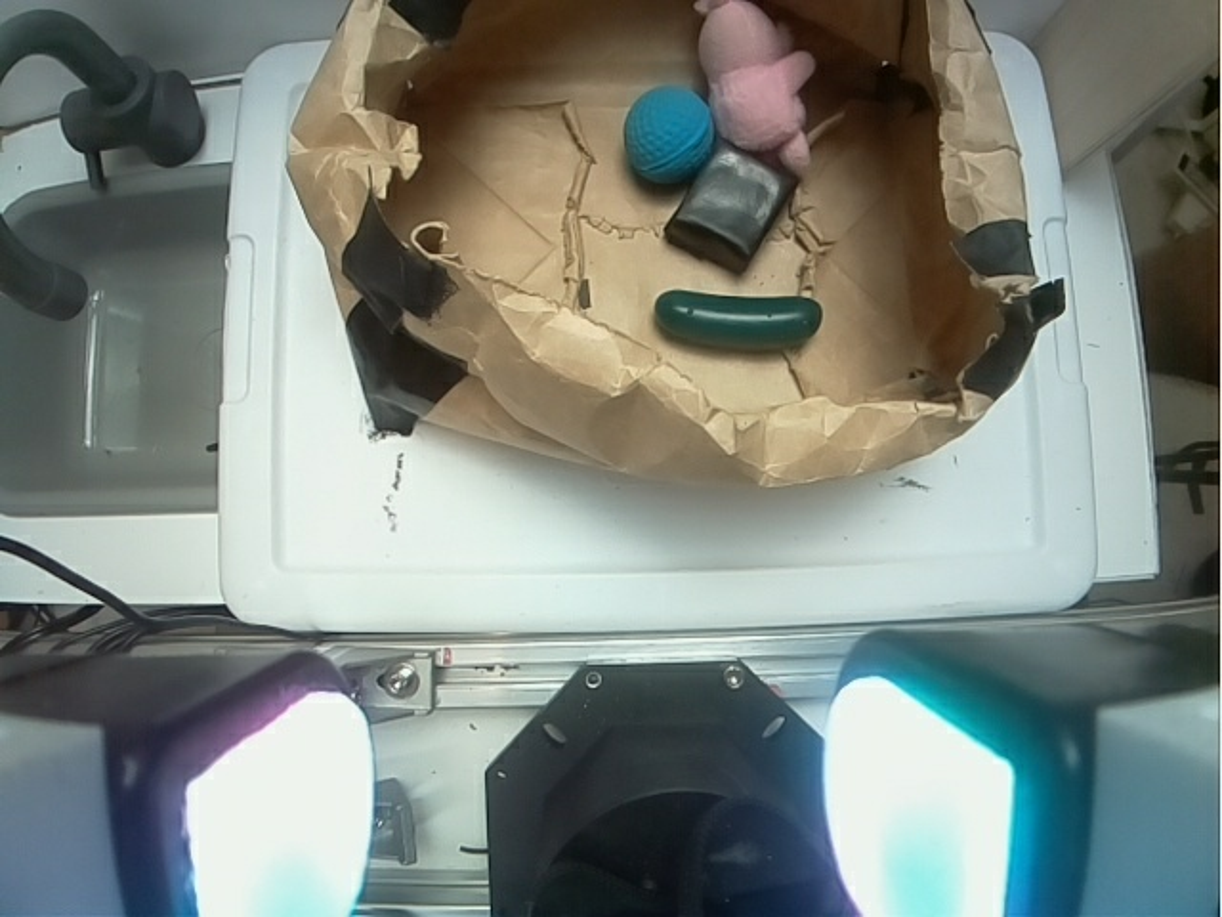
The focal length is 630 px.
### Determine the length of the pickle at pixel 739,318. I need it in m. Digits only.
0.071

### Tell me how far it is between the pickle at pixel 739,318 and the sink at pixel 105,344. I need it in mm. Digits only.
333

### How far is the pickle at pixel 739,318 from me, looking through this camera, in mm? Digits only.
276

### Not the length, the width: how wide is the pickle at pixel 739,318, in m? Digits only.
0.023

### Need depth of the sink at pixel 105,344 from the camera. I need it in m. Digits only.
0.327

